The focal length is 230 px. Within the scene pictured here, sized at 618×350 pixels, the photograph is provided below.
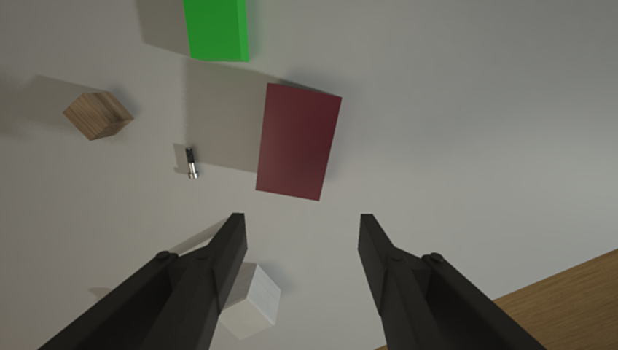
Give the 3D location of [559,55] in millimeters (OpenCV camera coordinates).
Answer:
(193, -92, 180)

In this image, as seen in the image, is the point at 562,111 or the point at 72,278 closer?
the point at 562,111

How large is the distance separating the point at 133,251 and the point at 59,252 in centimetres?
8.4

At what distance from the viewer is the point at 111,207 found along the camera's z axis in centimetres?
23.7

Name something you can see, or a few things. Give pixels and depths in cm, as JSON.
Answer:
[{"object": "block", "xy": [296, 141], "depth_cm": 17.3}, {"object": "bolt", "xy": [191, 164], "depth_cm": 21.1}, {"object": "cube", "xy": [251, 303], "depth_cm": 21.9}]

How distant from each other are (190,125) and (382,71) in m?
0.169

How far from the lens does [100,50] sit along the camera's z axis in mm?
187

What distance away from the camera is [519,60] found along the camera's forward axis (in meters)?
0.182

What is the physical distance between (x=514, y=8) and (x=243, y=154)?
0.237m

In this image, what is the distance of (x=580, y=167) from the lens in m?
0.211

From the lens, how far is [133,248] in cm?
25.5

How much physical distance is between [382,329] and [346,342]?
49 millimetres

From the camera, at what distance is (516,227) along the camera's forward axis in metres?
0.235

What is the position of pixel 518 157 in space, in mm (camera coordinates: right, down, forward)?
(187, -15, 209)

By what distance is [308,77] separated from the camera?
0.624ft

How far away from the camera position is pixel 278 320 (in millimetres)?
288

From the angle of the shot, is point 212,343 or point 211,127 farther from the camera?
point 212,343

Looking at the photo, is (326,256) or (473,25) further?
(326,256)
